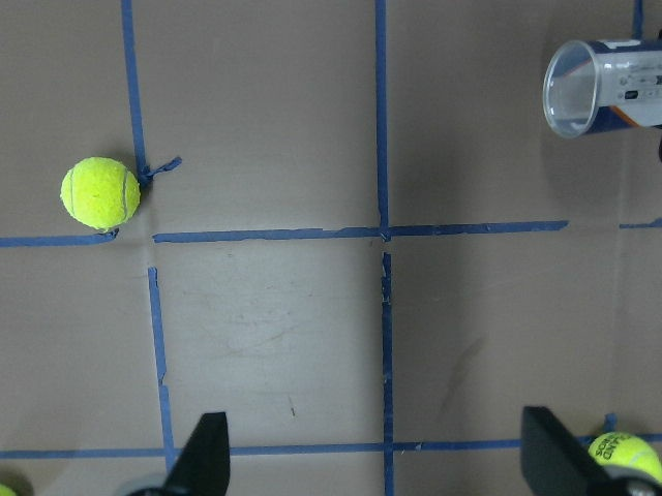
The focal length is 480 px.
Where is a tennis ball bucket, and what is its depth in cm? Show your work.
Location: (603, 85)
Edges: (601, 41), (603, 131)
Size in pixels = √((603 − 601)² + (131 − 41)²) = 90 px
Real size ≈ 6.8 cm
Distance = focal length × real size / size in pixels = 480 × 6.8 / 90 = 36.3 cm
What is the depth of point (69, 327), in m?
0.51
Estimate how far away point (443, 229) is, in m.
0.49
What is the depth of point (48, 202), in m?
0.48
